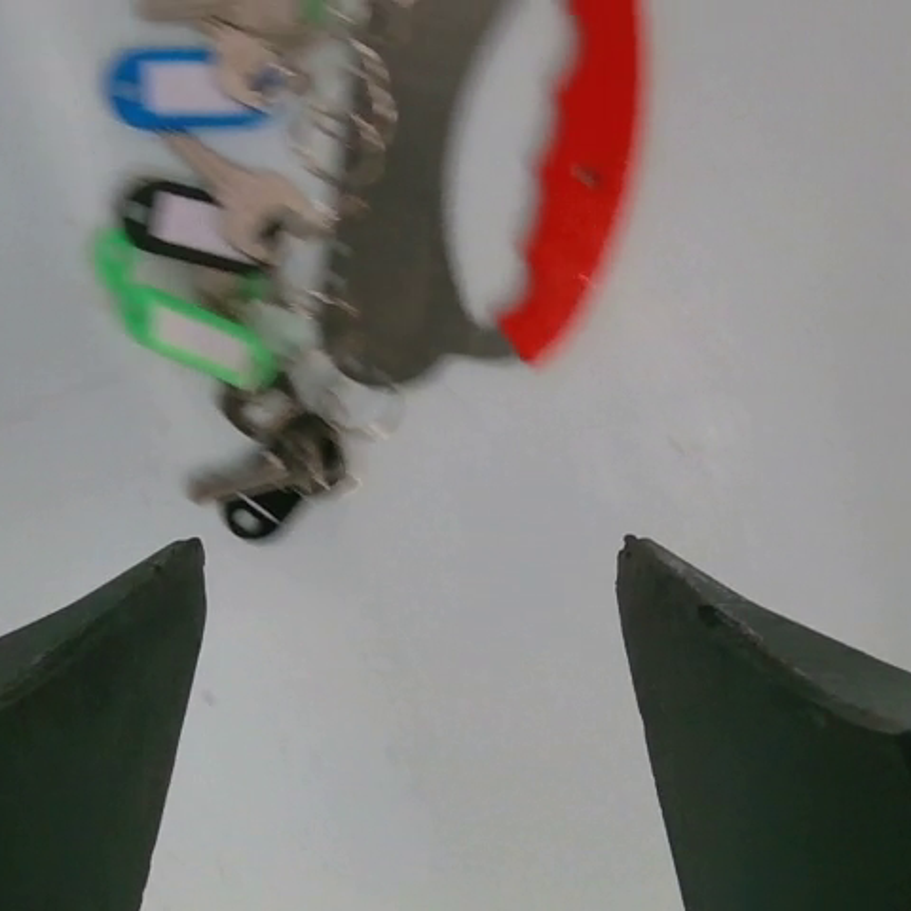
Is the keys seen at (260, 205) less than 33cm from the gripper's fingertips? Return a boolean.
true
